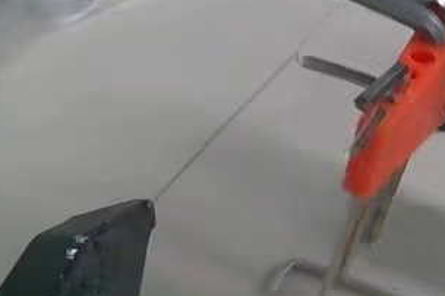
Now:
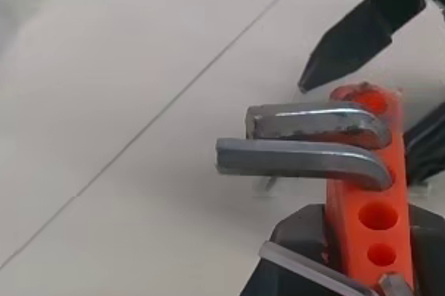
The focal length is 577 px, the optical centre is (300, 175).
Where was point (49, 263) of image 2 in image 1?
out of view
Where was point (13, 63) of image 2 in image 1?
[0, 112]
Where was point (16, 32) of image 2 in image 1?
[0, 76]
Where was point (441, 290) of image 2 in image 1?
on the gripper
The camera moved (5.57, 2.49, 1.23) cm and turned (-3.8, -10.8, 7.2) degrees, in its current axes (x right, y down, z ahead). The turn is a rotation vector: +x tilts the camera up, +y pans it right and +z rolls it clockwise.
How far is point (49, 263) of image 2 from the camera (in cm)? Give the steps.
Match in image 1: out of view, so can't triangulate
Depth ≈ 21.8 cm
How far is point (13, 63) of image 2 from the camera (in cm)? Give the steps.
Match in image 1: (0, 112)
Lens distortion: small
Without the rotation = (0, 112) rotated by (3.8, 10.8, -7.2) degrees = (118, 108)
Disparity in x = 118 - 13 = 105 px
Pixels from centre = 118 - 300 = -182 px
Depth = (focal length × move right - pixels from centre × move ahead) / disparity = (577 × 5.57 - (-182) × 1.23) / 105 = (3213.89 - (-223.86)) / 105 = 3437.75 / 105 = 32.7 cm
